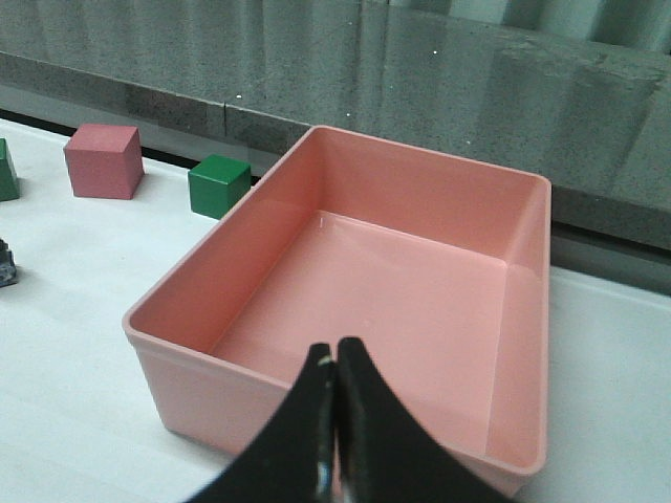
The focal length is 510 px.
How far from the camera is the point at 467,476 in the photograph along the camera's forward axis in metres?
0.07

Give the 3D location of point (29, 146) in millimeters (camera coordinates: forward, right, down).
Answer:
(635, -369, -114)

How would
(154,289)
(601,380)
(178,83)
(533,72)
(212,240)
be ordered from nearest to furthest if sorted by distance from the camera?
(154,289) → (212,240) → (601,380) → (178,83) → (533,72)

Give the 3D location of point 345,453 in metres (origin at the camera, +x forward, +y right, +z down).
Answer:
(0.092, 0.002, 0.038)

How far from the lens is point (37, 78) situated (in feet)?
2.09

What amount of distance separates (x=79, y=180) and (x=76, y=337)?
0.21 meters

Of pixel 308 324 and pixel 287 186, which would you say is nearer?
pixel 308 324

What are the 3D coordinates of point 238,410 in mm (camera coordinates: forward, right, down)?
(305, -55, 101)

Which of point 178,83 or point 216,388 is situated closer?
point 216,388

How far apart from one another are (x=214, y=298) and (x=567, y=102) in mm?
549

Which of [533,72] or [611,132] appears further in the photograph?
[533,72]

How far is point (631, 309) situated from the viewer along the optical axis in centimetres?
50.5

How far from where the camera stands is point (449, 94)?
67.0cm

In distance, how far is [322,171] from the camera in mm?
555

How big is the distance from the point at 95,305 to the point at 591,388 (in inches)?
16.48

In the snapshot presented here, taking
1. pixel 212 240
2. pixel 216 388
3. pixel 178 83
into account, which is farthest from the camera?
pixel 178 83

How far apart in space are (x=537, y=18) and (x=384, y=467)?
1.13 meters

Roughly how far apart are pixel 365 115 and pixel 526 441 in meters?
0.40

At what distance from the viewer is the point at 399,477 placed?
6.5cm

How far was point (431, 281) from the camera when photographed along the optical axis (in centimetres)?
50.5

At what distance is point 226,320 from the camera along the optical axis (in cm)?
42.6

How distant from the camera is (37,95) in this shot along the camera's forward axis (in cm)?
66.1

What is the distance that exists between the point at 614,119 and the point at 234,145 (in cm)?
47.4
